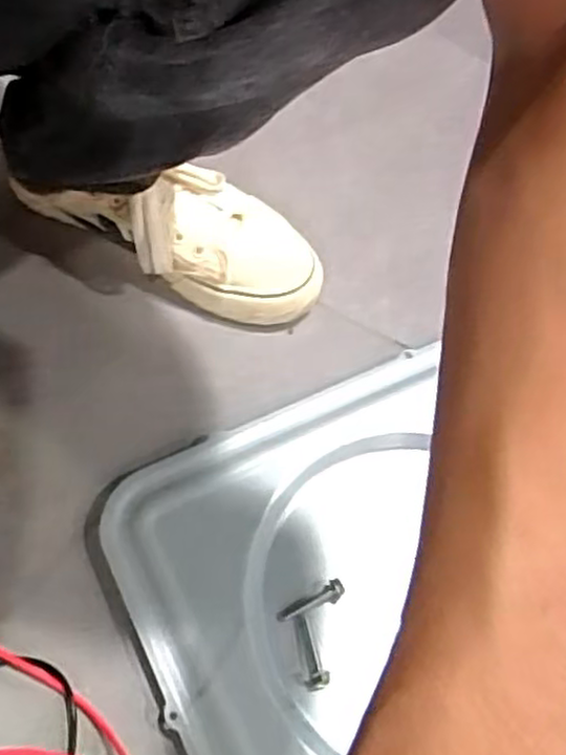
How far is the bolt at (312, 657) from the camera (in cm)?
43.5
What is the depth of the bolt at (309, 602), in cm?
44.9
